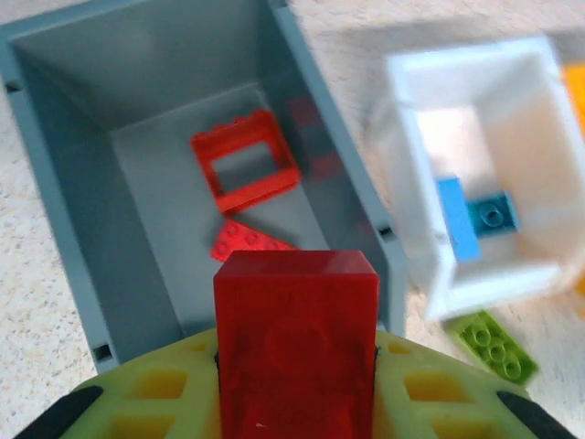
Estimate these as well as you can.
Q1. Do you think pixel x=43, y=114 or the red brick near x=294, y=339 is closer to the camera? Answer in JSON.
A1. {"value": "red brick near x=294, y=339"}

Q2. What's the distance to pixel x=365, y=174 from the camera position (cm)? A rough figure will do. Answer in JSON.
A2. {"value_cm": 18}

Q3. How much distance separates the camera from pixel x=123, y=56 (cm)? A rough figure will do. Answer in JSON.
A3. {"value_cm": 22}

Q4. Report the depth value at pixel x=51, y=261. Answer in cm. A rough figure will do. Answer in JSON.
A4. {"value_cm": 27}

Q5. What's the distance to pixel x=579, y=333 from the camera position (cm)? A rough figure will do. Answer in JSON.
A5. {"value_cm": 29}

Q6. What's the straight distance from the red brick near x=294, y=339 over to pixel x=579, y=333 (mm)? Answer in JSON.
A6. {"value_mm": 337}

